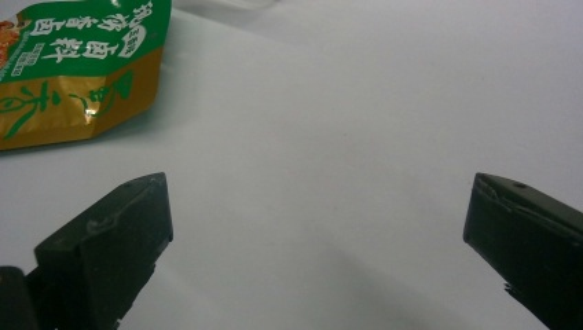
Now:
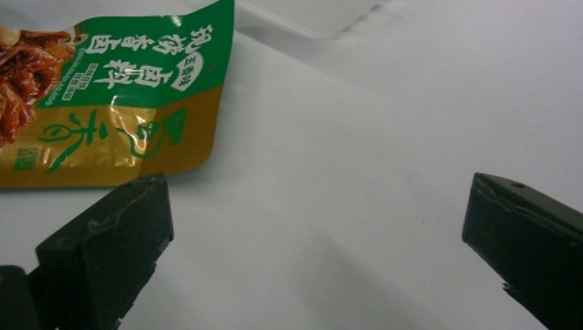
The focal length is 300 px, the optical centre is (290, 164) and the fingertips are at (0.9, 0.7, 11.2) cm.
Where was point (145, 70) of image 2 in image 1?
[91, 45]
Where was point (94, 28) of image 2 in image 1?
[36, 13]
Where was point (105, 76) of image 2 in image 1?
[52, 52]
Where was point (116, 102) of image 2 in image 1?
[66, 73]
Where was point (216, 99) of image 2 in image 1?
[157, 57]
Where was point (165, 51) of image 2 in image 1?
[109, 28]
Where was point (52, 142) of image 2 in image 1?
[6, 112]
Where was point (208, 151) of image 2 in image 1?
[152, 97]
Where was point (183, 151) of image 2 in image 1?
[132, 102]
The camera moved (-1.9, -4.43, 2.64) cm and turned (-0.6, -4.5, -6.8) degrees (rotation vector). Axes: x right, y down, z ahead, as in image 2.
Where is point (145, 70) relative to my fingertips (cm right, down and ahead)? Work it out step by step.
In image 1: (91, 45)
Lens distortion: small
With the camera's turn undone = (91, 45) rotated by (0.6, 4.5, 6.8) degrees = (137, 26)
Parallax in y = 26 - 70 = -44 px
Pixels from centre = 26 - 164 = -138 px
Depth = (focal length · move down - pixels from centre · move ahead) / parallax = (300 · (-4.43) - (-138) · 2.64) / (-44) = (-1329 - (-364.32)) / (-44) = -964.68 / (-44) = 21.9 cm
Right of the camera ≈ -10.8 cm
Down from the camera ≈ -6.9 cm
Offset = (right, down, depth) - fingertips = (-10.8, -6.9, 21.9) - (0.9, 0.7, 11.2) = (-11.7, -7.6, 10.7) cm
If I closed now, would that point be between the fingertips? no
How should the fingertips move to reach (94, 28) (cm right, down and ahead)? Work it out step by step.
In image 1: (36, 13)
Lens distortion: small
With the camera's turn undone = (36, 13) rotated by (0.6, 4.5, 6.8) degrees = (91, -8)
Parallax in y = -8 - 28 = -36 px
Pixels from centre = -8 - 164 = -172 px
Depth = (focal length · move down - pixels from centre · move ahead) / parallax = (300 · (-4.43) - (-172) · 2.64) / (-36) = (-1329 - (-454.08)) / (-36) = -874.92 / (-36) = 24.3 cm
Right of the camera ≈ -16.1 cm
Down from the camera ≈ -11.2 cm
Offset = (right, down, depth) - fingertips = (-16.1, -11.2, 24.3) - (0.9, 0.7, 11.2) = (-17.0, -11.9, 13.1) cm
If I closed now, would that point be between the fingertips? no
